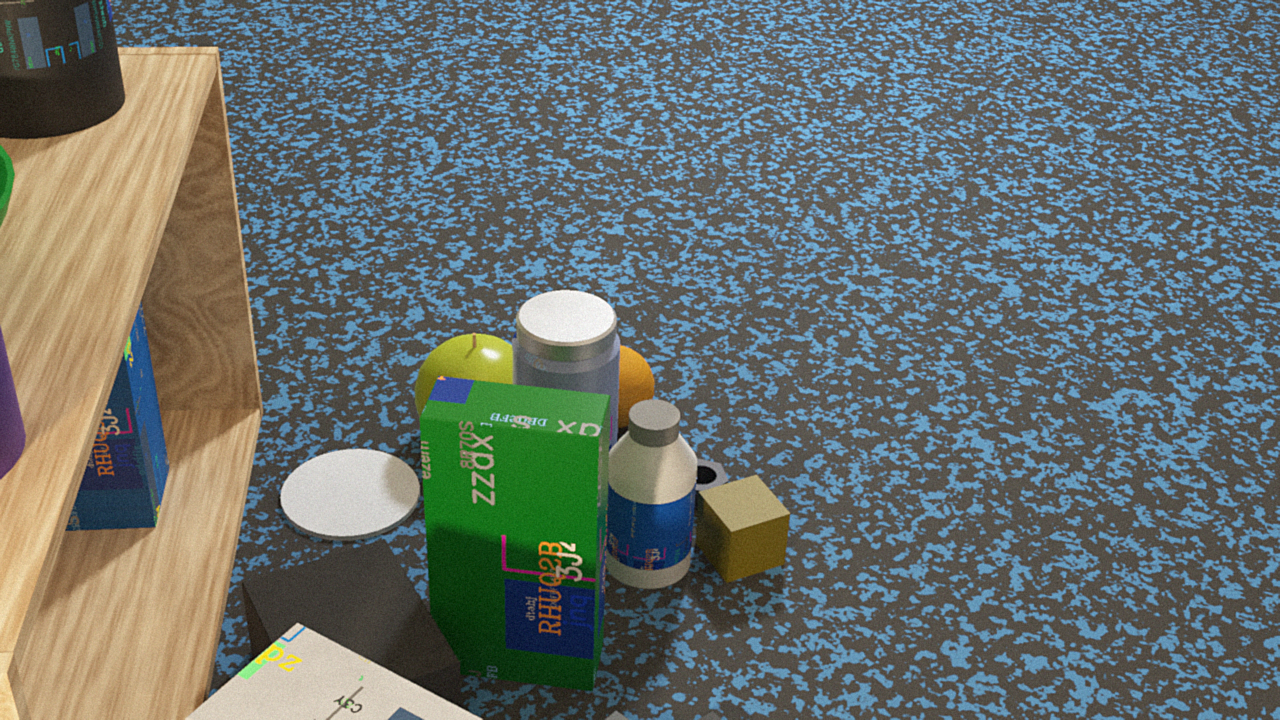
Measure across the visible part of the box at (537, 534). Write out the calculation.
True size ≈ 9.6 cm
Edges: (426, 531), (605, 536)
Apparent size = √((605 − 426)² + (536 − 531)²) = 179 px
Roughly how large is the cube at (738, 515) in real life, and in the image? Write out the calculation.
True size ≈ 5.7 cm
Edges: (729, 483), (756, 572)
Apparent size = √((756 − 729)² + (572 − 483)²) = 93 px
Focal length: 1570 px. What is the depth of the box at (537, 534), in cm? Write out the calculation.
Depth = focal length × true size / apparent size = 1570 × 9.6 / 179 = 84.2 cm
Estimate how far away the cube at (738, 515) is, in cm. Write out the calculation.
Depth = focal length × true size / apparent size = 1570 × 5.7 / 93 = 96.2 cm
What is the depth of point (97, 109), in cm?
85.3
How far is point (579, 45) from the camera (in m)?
1.647
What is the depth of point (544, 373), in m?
0.951
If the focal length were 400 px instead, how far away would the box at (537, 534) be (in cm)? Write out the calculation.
Depth = focal length × true size / apparent size = 400 × 9.6 / 179 = 21.5 cm
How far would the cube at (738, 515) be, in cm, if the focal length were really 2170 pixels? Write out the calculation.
Depth = focal length × true size / apparent size = 2170 × 5.7 / 93 = 133.0 cm
